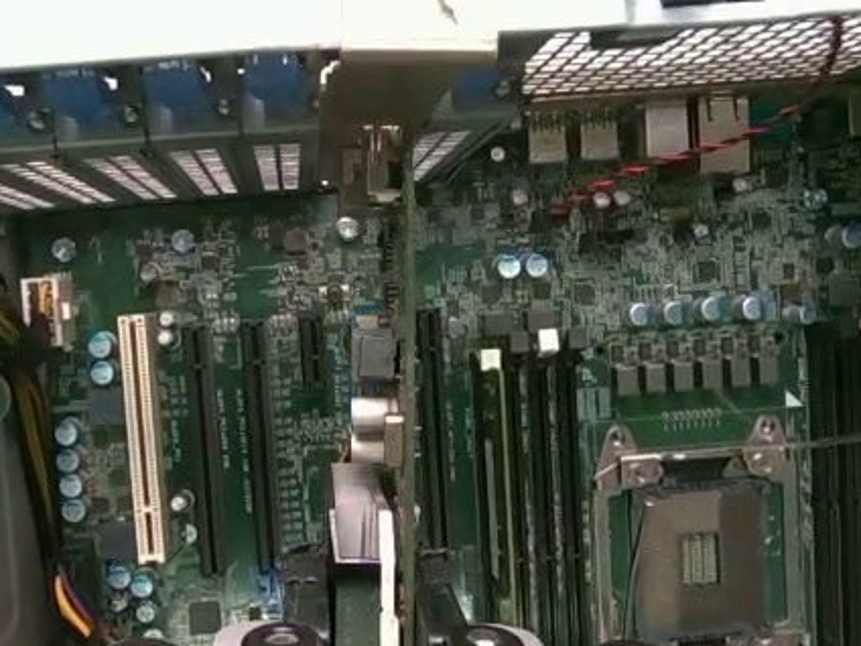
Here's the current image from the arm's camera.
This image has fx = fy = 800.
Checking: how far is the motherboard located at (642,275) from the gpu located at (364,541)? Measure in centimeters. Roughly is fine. 19 cm
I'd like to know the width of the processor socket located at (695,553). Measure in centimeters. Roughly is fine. 8 cm
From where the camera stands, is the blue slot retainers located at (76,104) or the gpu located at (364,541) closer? the gpu
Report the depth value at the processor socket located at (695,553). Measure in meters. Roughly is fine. 0.29 m
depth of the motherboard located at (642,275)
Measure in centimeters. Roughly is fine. 29 cm
